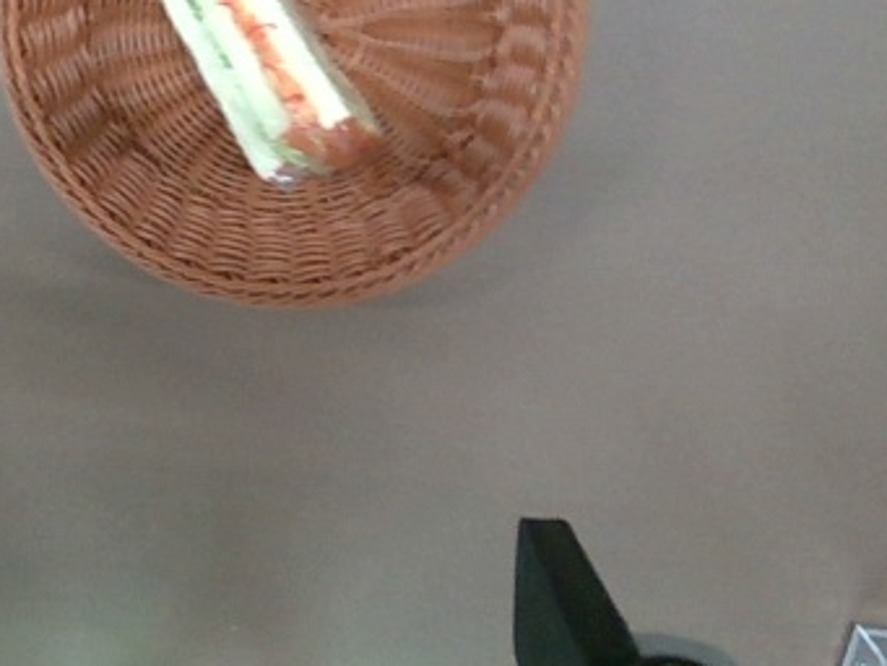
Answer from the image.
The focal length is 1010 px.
**Which side of the image centre has room free of the basket at pixel x=115, y=199, right or left?
A) right
B) left**
A

**If the image were mistakenly rotated 180 degrees, which side of centre would the basket at pixel x=115, y=199 land on, left or right?
A) left
B) right**
B

